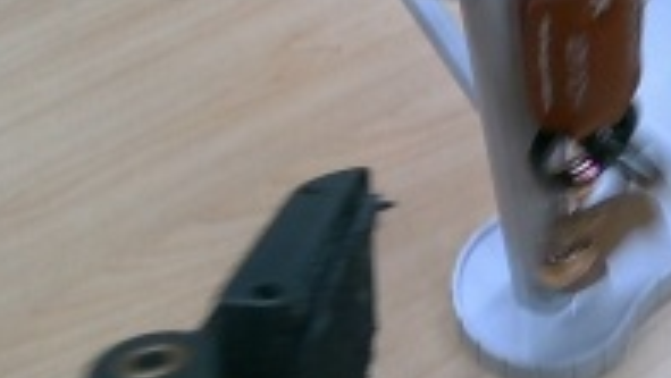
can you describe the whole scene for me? a black gripper finger reaches up from the bottom over a light wood-grain surface. on the right there's a pale stand with a rounded base, and in front of its post are a glossy brown strap, a dark metal ring and a brassy key-like piece. the picture is a bit blurry.
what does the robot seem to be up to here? it looks like it's handling a key on a brown strap next to a pale upright stand, either hanging it up or taking it off.
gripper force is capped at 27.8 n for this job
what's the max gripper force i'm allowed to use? 27.8 n
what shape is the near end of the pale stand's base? it's rounded, with a raised rim around the edge.
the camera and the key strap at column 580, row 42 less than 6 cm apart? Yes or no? No.
